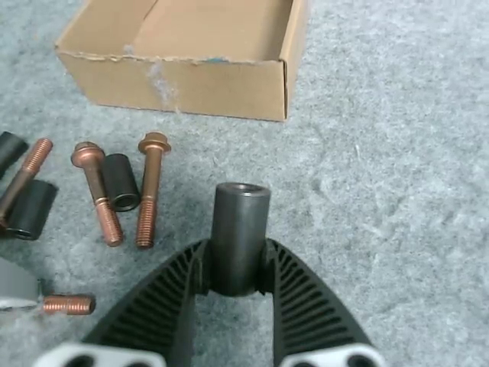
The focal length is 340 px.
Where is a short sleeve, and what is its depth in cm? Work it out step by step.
Position in the image: (121, 181)
Edges: (111, 154), (127, 210)
Size in pixels = √((127 − 111)² + (210 − 154)²) = 58 px
True size ≈ 3.8 cm
Distance = focal length × true size ÷ size in pixels = 340 × 3.8 ÷ 58 = 22.3 cm
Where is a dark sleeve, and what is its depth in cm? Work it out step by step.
Position in the image: (238, 230)
Edges: (211, 237), (263, 242)
Size in pixels = √((263 − 211)² + (242 − 237)²) = 52 px
True size ≈ 1.9 cm
Distance = focal length × true size ÷ size in pixels = 340 × 1.9 ÷ 52 = 12.4 cm
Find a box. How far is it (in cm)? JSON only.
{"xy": [192, 85], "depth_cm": 21.7}
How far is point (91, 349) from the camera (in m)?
0.070
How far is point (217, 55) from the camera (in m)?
0.278
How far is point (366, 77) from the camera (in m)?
0.252
